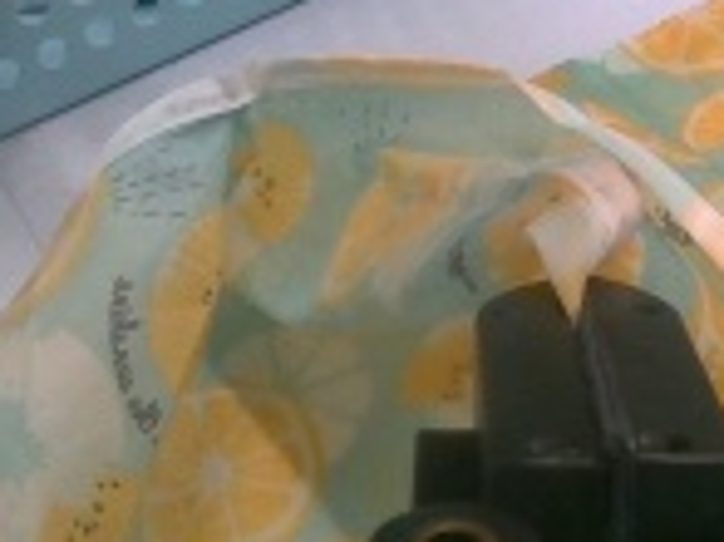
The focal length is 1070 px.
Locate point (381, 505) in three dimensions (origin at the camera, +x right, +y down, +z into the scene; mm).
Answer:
(5, 50, 228)

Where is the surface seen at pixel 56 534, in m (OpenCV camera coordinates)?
(-0.056, 0.049, 0.203)

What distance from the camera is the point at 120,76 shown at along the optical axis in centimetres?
34.0

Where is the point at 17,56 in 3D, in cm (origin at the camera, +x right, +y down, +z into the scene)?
(-9.7, -6.1, 31.8)

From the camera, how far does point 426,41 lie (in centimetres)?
33.8

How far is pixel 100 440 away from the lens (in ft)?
0.697

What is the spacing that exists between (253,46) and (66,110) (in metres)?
0.061

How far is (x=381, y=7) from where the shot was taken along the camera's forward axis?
352 mm

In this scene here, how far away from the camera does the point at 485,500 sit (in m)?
0.080

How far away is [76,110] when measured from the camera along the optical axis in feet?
1.114

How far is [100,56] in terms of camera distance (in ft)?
1.091

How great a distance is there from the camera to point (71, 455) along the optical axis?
20.7 centimetres

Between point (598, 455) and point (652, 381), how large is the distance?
12mm

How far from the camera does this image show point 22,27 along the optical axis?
31.2cm

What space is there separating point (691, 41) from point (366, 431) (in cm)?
15.9
